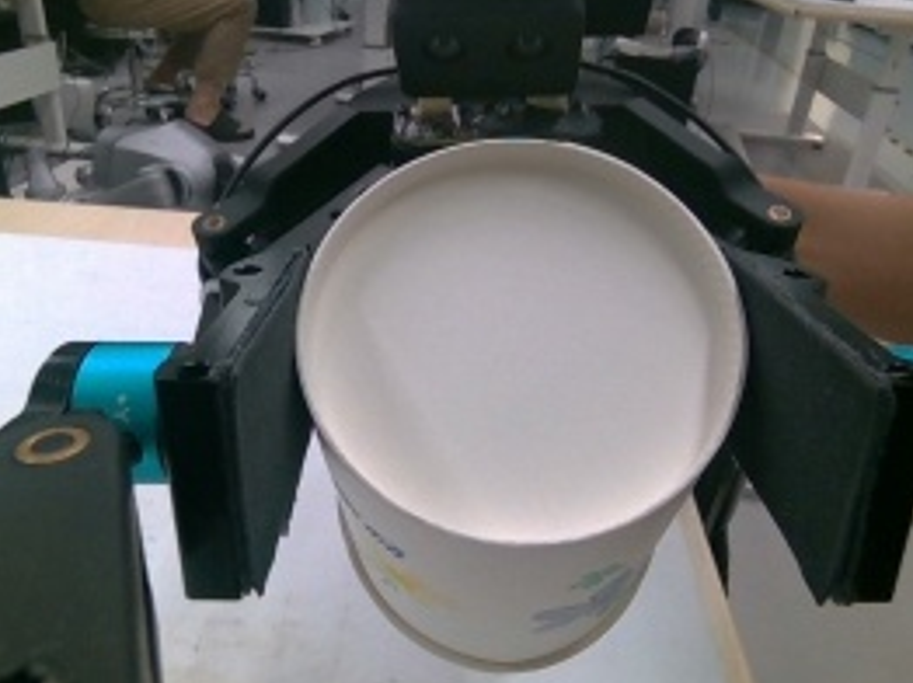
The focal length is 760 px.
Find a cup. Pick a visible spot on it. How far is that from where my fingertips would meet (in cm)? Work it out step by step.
Where the fingertips would meet: pixel (510, 346), depth ≈ 11.4 cm
Cup: pixel (520, 315), depth ≈ 8.4 cm
Forward = object depth − fingertip depth = 8.4 − 11.4 = -3.0 cm
Right of the fingertips ≈ -0.1 cm
Down from the fingertips ≈ -0.5 cm
Total distance = √(forward² + right² + down²) = √((-3.0)² + (-0.1)² + (-0.5)²) = 3.0 cm
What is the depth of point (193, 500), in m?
0.077
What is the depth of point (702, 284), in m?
0.084
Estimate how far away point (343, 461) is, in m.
0.077
